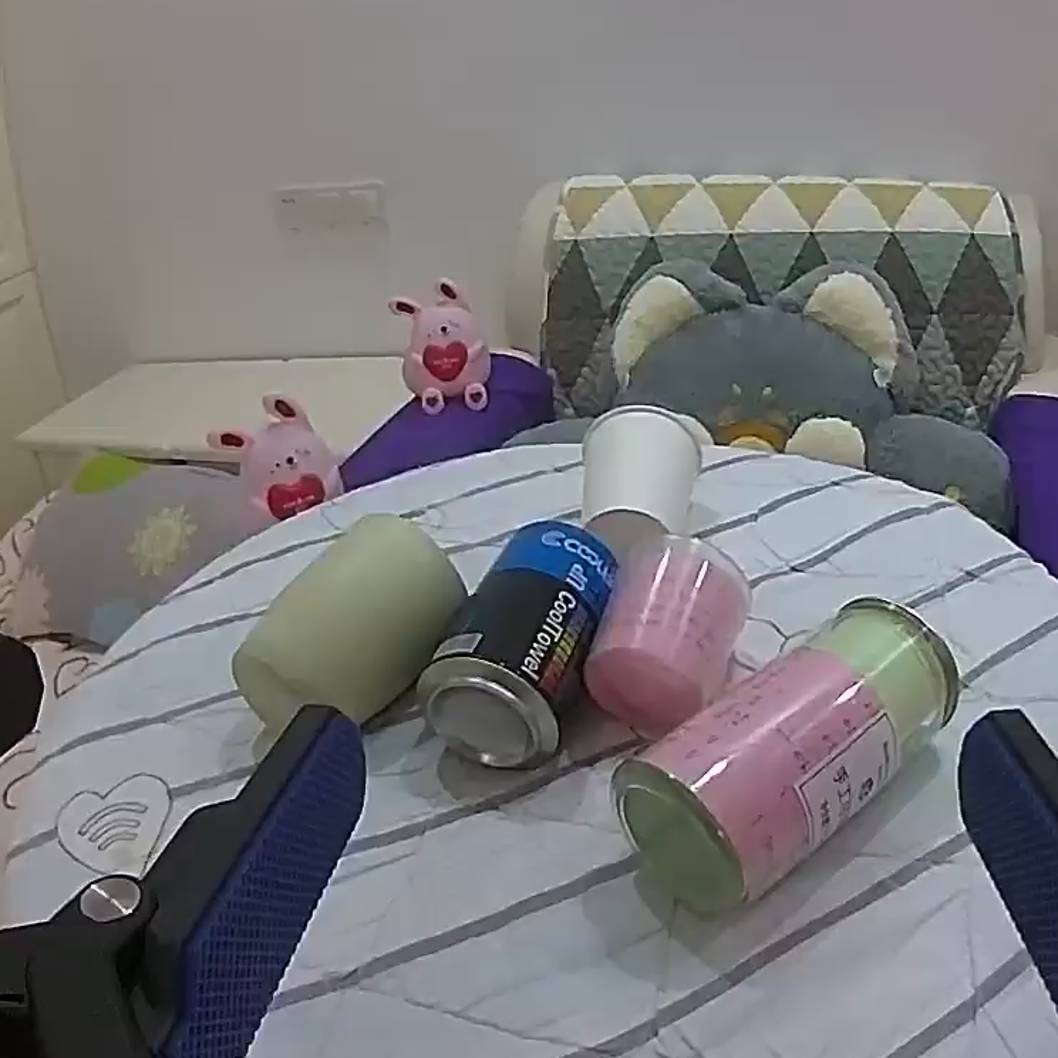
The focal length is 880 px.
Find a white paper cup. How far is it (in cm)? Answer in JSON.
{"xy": [639, 465], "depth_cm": 48.0}
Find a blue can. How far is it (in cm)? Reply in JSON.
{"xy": [525, 654], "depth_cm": 34.3}
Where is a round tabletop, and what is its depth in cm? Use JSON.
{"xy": [617, 1053], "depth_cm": 23.7}
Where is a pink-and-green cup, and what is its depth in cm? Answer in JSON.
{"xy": [788, 754], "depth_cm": 28.0}
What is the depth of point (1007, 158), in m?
1.131
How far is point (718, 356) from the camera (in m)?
1.025
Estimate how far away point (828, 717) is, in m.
0.294
